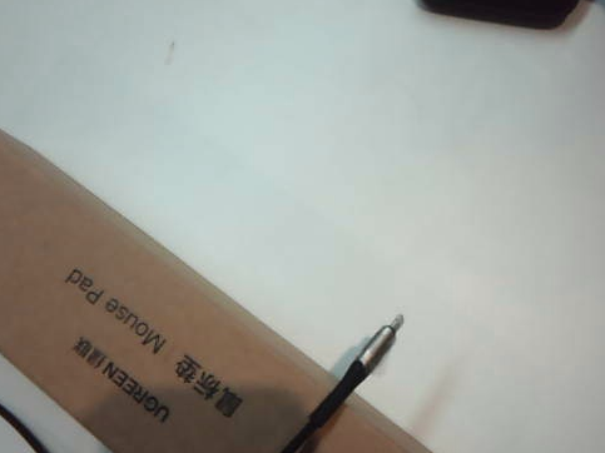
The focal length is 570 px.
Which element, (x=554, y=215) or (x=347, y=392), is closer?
(x=347, y=392)

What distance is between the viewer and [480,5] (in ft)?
0.983

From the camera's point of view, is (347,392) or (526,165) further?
(526,165)

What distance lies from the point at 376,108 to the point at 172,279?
0.478 feet

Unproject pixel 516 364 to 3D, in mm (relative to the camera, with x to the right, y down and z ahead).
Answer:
(99, 64, 261)

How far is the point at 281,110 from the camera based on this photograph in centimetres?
30.6

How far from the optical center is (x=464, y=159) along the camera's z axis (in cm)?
28.8

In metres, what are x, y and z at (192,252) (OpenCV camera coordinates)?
(-0.057, 0.013, 0.293)

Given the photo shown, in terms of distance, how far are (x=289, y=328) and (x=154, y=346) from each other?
3.18 inches

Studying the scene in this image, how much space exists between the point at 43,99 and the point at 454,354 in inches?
10.24

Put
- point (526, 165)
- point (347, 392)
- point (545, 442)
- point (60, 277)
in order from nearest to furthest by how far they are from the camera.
point (347, 392)
point (60, 277)
point (545, 442)
point (526, 165)

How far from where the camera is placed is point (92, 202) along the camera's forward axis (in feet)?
0.797

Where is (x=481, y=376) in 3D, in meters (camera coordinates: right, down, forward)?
(0.083, 0.070, 0.261)

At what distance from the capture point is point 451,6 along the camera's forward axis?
1.010 feet

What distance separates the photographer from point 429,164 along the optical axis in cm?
29.0

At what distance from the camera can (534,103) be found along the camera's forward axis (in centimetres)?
29.1

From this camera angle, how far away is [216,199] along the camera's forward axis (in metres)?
0.298

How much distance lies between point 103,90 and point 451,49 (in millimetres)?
190

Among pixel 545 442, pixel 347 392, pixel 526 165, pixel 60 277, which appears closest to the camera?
pixel 347 392

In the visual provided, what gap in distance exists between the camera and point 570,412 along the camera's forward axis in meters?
0.253

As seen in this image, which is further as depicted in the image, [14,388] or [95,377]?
[14,388]

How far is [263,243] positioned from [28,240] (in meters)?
0.108

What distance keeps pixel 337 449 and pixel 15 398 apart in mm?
178
